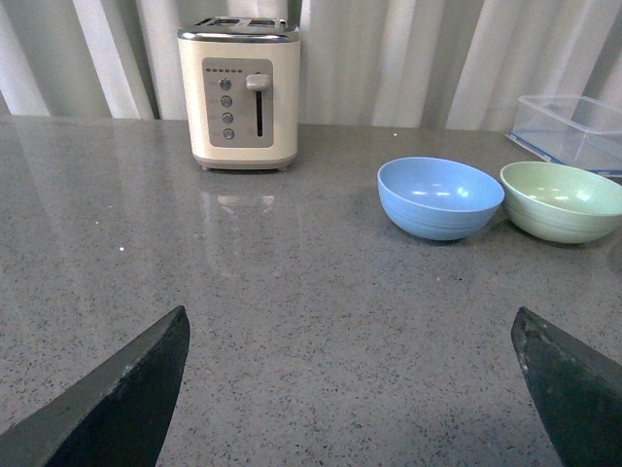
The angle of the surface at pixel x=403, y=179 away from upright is 25 degrees.
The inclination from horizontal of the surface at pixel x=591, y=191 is 62 degrees.
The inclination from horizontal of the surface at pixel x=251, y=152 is 86 degrees.
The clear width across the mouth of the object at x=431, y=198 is 12.9 cm.
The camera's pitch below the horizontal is 32 degrees.
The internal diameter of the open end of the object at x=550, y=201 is 13.1 cm.
